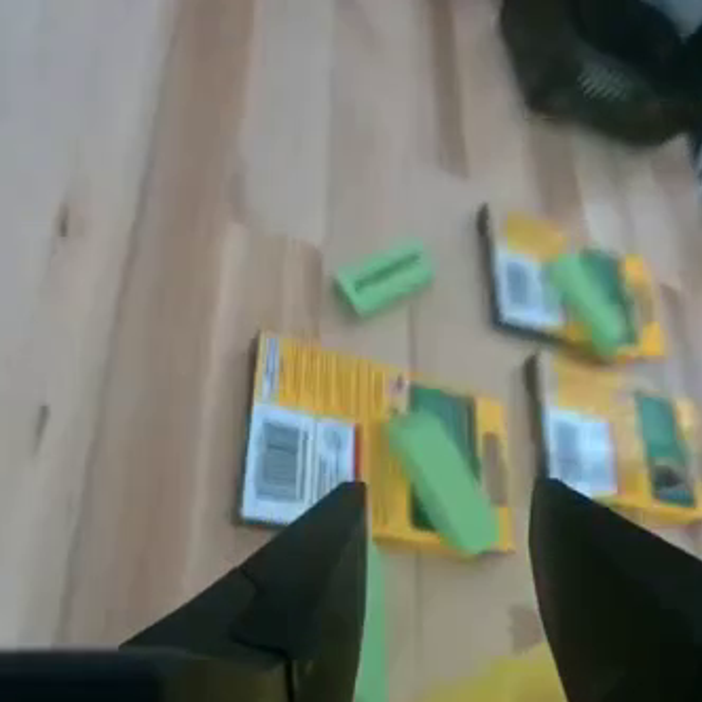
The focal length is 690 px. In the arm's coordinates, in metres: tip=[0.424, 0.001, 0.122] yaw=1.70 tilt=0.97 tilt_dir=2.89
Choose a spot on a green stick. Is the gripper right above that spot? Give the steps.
Green stick: pixel (438, 474)
Going straight down, the gripper lands at: (219, 643)
Error right in the picture ≈ 0.072 m
Error up in the picture ≈ 0.063 m
Picture right, in the arm's axes = (cos(yaw), sin(yaw)) = (cos(1.70), sin(1.70)) = (-0.129, 0.992)
Picture up, in the arm's axes = (-sin(yaw), cos(yaw)) = (-0.992, -0.129)
Move = error right × picture right + error up × picture up = 0.072 × (-0.129, 0.992) + 0.063 × (-0.992, -0.129) = (-0.072, 0.063) m
Goal = tip + move = (0.424, 0.001) + (-0.072, 0.063) = (0.352, 0.064) m
Length of the move = √((-0.072)² + 0.063²) = 0.096 m
Lined up (within 0.02 m)? 0.096 ≥ 0.02, so no
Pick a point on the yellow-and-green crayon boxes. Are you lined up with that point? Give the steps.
Yellow-and-green crayon boxes: pixel (373, 440)
Going straight down, the gripper lands at: (219, 643)
Error right in the picture ≈ 0.048 m
Error up in the picture ≈ 0.076 m
Picture right, in the arm's axes = (cos(yaw), sin(yaw)) = (cos(1.70), sin(1.70)) = (-0.129, 0.992)
Picture up, in the arm's axes = (-sin(yaw), cos(yaw)) = (-0.992, -0.129)
Move = error right × picture right + error up × picture up = 0.048 × (-0.129, 0.992) + 0.076 × (-0.992, -0.129) = (-0.082, 0.038) m
Goal = tip + move = (0.424, 0.001) + (-0.082, 0.038) = (0.342, 0.039) m
Length of the move = √((-0.082)² + 0.038²) = 0.090 m
Lined up (within 0.02 m)? 0.090 ≥ 0.02, so no
